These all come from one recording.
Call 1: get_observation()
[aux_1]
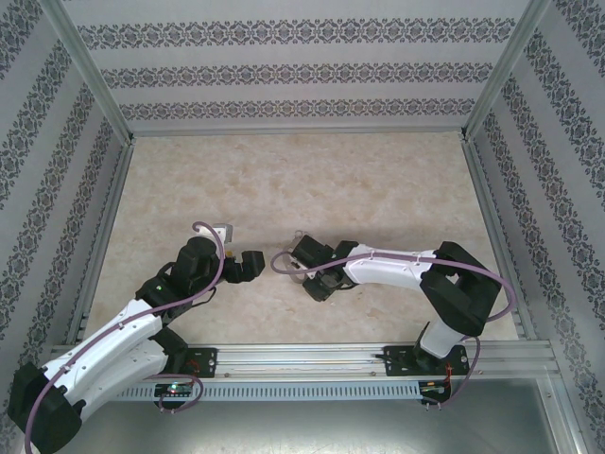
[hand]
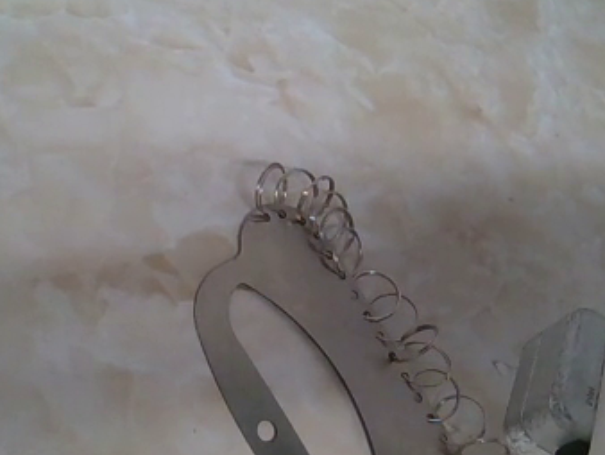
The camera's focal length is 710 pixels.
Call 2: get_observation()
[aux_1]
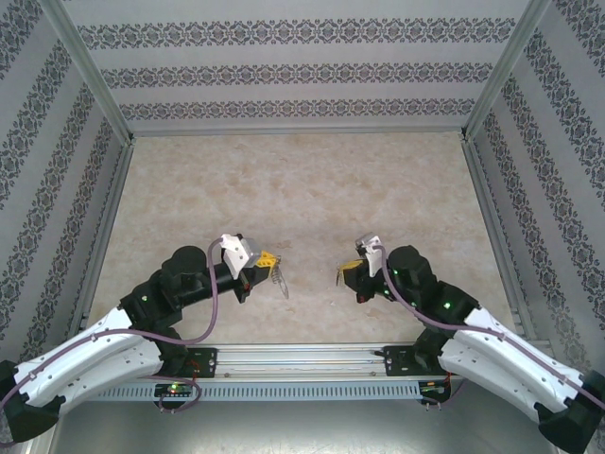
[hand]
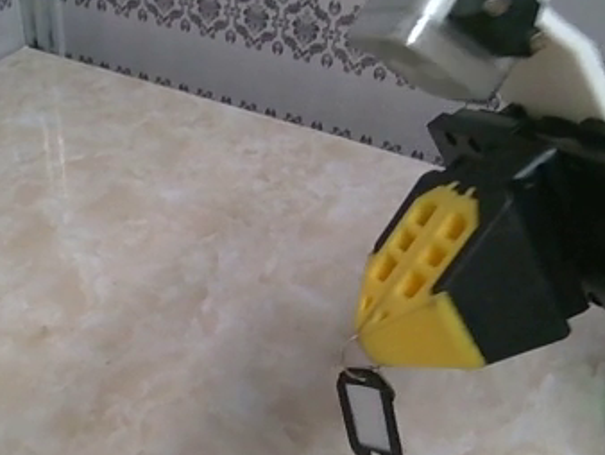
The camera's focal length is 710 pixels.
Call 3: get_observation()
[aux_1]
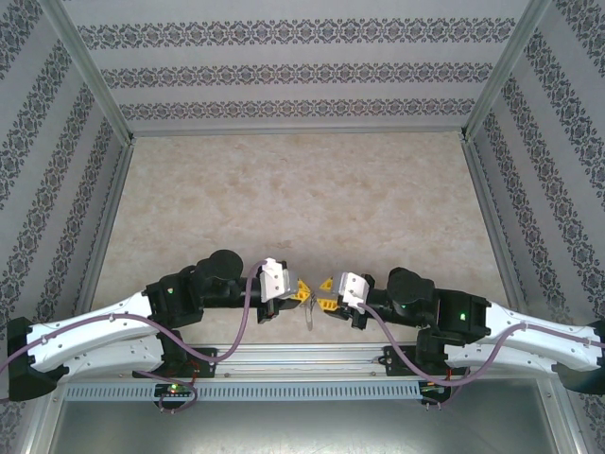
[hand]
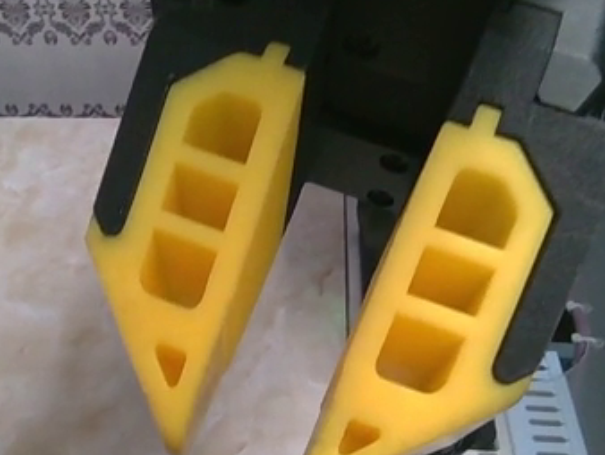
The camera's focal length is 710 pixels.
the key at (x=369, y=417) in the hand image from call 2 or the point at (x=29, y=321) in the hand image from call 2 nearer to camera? The key at (x=369, y=417) in the hand image from call 2.
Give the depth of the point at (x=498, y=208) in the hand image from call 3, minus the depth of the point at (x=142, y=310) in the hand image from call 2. -37.9 cm.
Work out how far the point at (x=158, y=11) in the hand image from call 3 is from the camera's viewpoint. Approx. 14.1 cm.
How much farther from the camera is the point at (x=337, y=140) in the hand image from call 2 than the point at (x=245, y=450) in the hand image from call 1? 48.6 cm.
